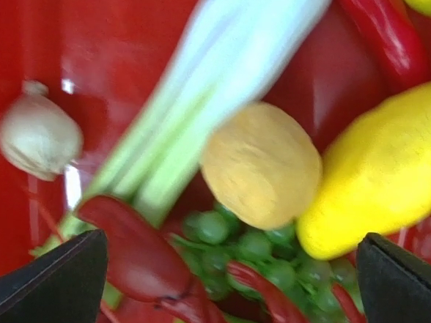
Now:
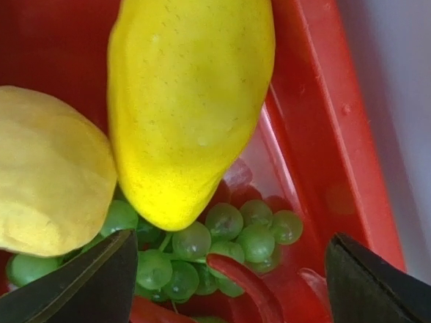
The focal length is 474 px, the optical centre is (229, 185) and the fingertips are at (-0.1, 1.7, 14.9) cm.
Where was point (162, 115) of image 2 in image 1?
[379, 179]
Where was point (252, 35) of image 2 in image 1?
out of view
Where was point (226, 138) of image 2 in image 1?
[406, 213]
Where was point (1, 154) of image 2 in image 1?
[274, 147]
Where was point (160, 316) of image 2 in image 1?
[286, 303]
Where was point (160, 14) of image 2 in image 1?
[416, 123]
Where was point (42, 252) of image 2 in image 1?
[248, 218]
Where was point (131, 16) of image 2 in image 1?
[393, 114]
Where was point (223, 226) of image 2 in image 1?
[341, 274]
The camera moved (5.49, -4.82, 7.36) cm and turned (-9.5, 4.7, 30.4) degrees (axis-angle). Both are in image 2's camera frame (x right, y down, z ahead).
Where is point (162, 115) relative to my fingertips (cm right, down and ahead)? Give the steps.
Match in image 1: (379, 179)
Lens distortion: small
Corrected for the turn = (379, 179) rotated by (9.5, -4.7, -30.4) degrees = (298, 38)
Shift in x = 298 - 162 = 136 px
Pixels from centre = 298 - 229 = 69 px
Depth = (focal length · move right - pixels from centre · move ahead) / shift = (474 · 5.49 - 69 · 7.36) / 136 = (2602.26 - 507.84) / 136 = 2094.42 / 136 = 15.4 cm
Right of the camera = (x - centre x) · depth / focal length = (162 - 229) · 15.4 / 474 = -2.2 cm
Down from the camera = (y - centre y) · depth / focal length = (115 - 185) · 15.4 / 474 = -2.3 cm
Offset = (right, down, depth) - fingertips = (-2.2, -2.3, 15.4) - (-0.1, 1.7, 14.9) = (-2.1, -4.0, 0.5) cm
Would the fingertips close on that exact spot? no
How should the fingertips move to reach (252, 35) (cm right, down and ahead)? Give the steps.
Match in image 1: out of view, so can't triangulate
Depth by eye ≈ 15.0 cm
Right of the camera = (x - centre x) · depth / focal length = (252 - 229) · 15.0 / 474 = 0.7 cm
Down from the camera = (y - centre y) · depth / focal length = (35 - 185) · 15.0 / 474 = -4.7 cm
Offset = (right, down, depth) - fingertips = (0.7, -4.7, 15.0) - (-0.1, 1.7, 14.9) = (0.8, -6.4, 0.1) cm
Would the fingertips close on that exact spot? no
